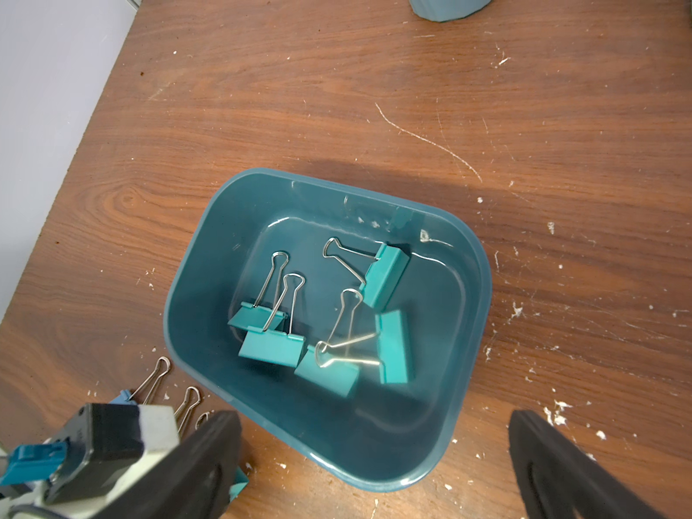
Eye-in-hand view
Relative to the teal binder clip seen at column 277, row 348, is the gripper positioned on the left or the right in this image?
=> Right
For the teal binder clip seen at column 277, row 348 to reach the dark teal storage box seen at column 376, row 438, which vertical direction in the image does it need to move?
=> Down
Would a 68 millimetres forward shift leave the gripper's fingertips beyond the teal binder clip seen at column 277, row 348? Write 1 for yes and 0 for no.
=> 0
